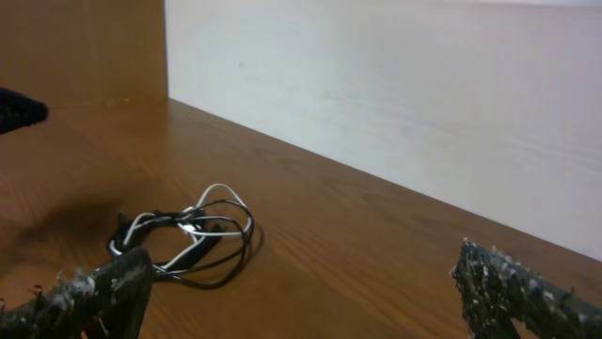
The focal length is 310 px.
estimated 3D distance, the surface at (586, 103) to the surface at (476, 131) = 138mm
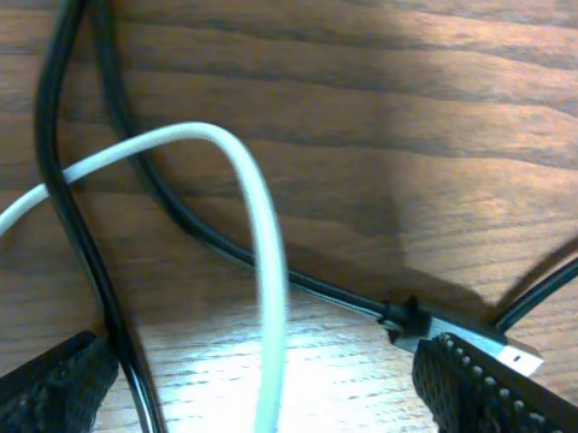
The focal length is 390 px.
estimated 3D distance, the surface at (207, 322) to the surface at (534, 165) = 98mm
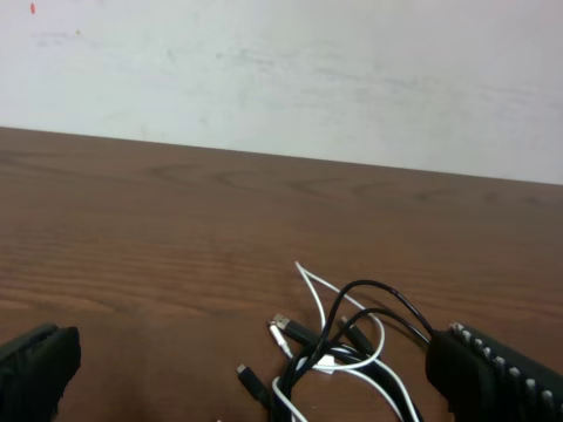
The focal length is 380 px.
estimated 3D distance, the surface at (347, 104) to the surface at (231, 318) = 399mm
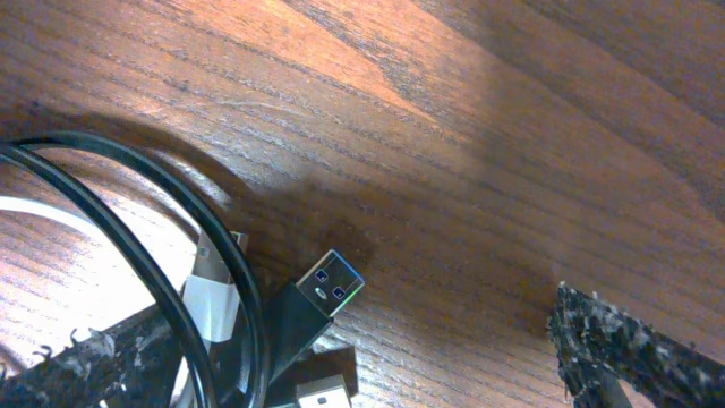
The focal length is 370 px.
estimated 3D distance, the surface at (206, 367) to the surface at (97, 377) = 25mm
